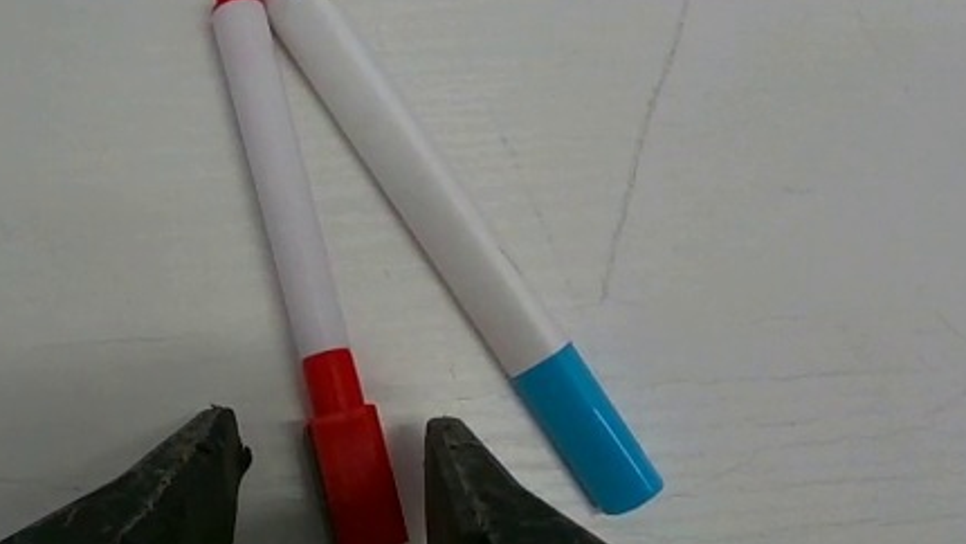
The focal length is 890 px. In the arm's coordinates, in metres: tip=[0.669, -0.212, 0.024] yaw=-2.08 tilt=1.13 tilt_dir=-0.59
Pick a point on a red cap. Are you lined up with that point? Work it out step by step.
Red cap: pixel (347, 439)
Where the gripper would land if lowered straight down: (326, 436)
Offset right in the image ≈ 0.004 m
Offset up in the image ≈ 0.000 m
Image right, in the arm's axes = (cos(yaw), sin(yaw)) = (cos(-2.08), sin(-2.08)) = (-0.487, -0.873)
Image up, in the arm's axes = (-sin(yaw), cos(yaw)) = (0.873, -0.487)
Move = offset right · image right + offset up · image up = 0.004 · (-0.487, -0.873) + 0.000 · (0.873, -0.487) = (-0.002, -0.003) m
Goal = tip + move = (0.669, -0.212) + (-0.002, -0.003) = (0.667, -0.215) m
Distance to move = √((-0.002)² + (-0.003)²) = 0.004 m
Lined up (within 0.02 m)? 0.004 < 0.02, so yes
